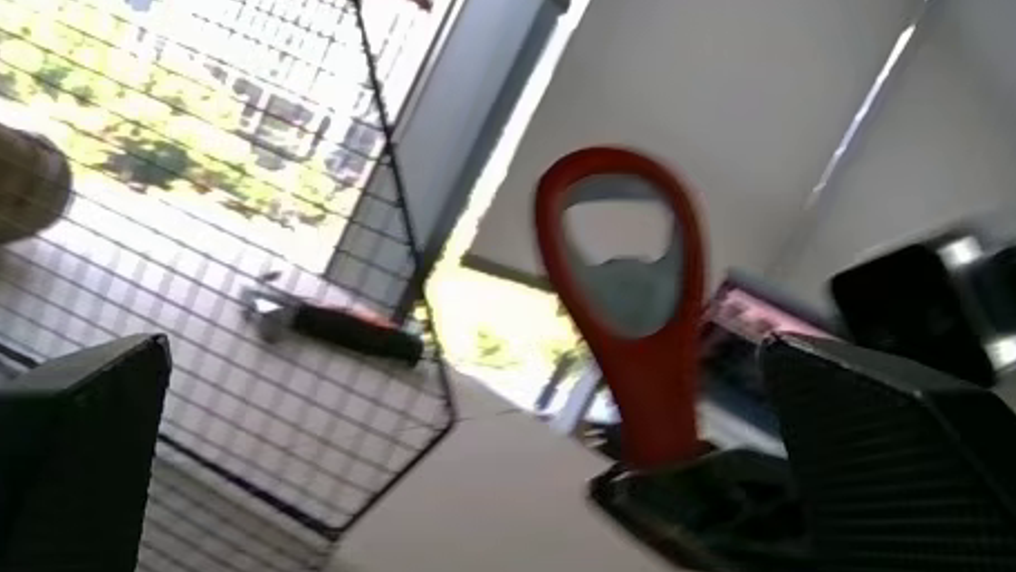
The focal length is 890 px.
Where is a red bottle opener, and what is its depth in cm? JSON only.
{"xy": [635, 309], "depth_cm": 18.6}
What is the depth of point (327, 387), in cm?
54.3
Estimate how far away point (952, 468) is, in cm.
6.9
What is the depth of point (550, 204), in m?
0.192
